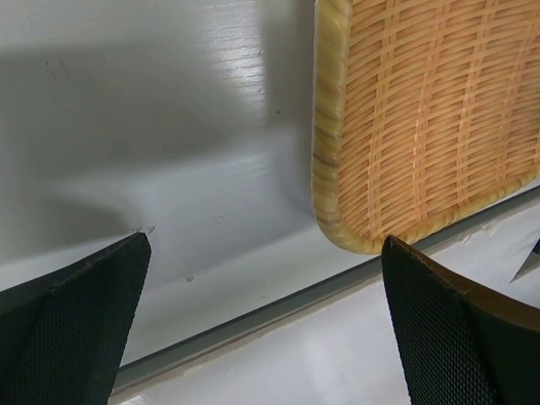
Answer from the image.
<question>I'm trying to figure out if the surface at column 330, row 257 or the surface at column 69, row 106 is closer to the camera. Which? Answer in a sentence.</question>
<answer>It looks like the surface at column 69, row 106 is nearer.</answer>
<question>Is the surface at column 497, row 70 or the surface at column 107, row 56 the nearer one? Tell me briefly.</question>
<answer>The surface at column 107, row 56, I think.</answer>
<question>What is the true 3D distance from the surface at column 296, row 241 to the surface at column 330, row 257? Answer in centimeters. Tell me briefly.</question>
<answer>Looks like 3.5 cm.</answer>
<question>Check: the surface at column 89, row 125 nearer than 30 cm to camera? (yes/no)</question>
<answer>yes</answer>
